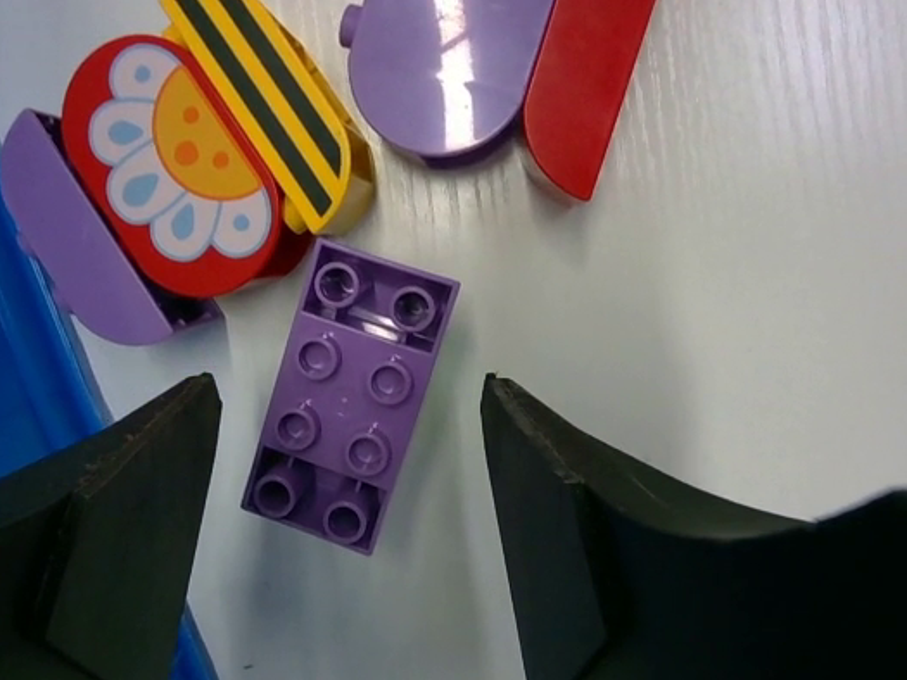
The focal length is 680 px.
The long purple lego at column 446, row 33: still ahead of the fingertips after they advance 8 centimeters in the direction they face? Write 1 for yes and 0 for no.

0

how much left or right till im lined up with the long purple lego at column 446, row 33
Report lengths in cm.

2.1 centimeters to the right to line up with the long purple lego at column 446, row 33.

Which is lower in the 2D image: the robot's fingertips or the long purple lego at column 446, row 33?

In the 2D image, the robot's fingertips appear lower than the long purple lego at column 446, row 33.

